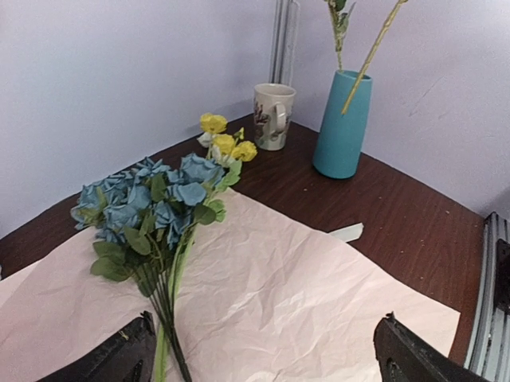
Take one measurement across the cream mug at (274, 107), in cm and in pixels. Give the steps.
Physical span ≈ 15.9 cm
Opposite edges: (274, 83), (274, 150)
Apparent span = 150 − 83 = 67 px
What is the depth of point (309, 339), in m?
0.28
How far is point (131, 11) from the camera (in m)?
0.37
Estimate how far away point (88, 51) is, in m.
0.35
